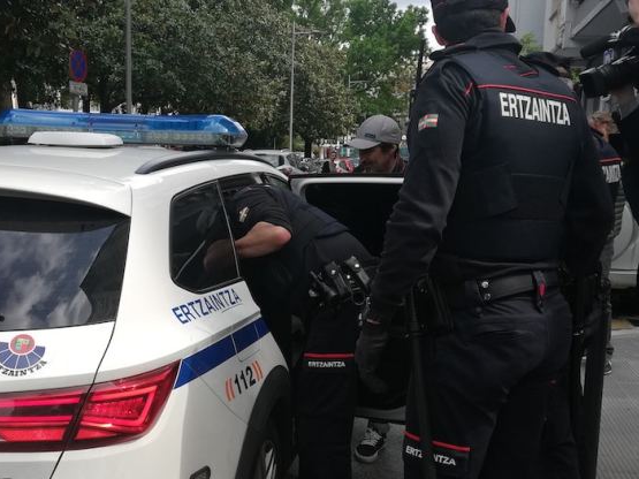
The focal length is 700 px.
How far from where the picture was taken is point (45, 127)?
4078mm

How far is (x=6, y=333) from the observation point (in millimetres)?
1719

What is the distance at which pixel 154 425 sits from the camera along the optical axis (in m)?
1.82

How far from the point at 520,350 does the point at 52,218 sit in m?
1.46

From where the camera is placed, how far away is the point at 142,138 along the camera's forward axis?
4.11 metres

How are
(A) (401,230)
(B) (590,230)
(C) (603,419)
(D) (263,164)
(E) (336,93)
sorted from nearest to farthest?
1. (A) (401,230)
2. (B) (590,230)
3. (D) (263,164)
4. (C) (603,419)
5. (E) (336,93)

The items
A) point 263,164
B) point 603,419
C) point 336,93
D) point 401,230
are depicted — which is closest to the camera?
point 401,230

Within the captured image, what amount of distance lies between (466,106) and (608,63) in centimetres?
74

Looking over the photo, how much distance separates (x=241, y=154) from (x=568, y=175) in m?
1.60

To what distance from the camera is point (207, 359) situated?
2102 millimetres

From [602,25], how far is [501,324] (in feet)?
52.3

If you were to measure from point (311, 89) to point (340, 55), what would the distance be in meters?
7.97

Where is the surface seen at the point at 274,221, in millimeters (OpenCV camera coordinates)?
(-192, -76, 2961)

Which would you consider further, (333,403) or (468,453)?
(333,403)

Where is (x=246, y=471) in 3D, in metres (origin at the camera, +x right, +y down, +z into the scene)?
(-0.24, 0.78, 2.33)

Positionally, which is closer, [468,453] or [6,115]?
[468,453]

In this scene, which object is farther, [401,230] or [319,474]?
[319,474]

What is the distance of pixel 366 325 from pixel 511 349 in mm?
457

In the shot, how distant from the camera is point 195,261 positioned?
2.42m

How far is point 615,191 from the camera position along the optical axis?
12.1 ft

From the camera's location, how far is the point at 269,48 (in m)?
31.1

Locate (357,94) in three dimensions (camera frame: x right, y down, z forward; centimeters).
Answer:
(328, -1252, 6037)

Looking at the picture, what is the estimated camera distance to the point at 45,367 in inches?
66.1
